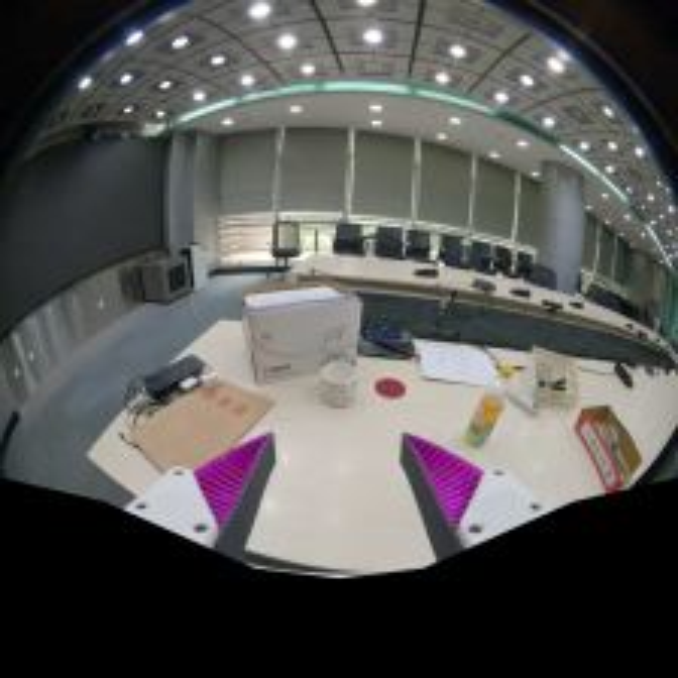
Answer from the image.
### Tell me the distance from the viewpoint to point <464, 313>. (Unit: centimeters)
216.6 centimeters.

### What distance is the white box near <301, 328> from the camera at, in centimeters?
68.8 centimeters.

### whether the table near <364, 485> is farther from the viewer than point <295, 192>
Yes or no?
No.

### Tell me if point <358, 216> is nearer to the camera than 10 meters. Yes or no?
Yes.

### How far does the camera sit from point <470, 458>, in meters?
0.504 meters.

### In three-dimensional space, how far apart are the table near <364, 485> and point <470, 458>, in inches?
10.0 inches.

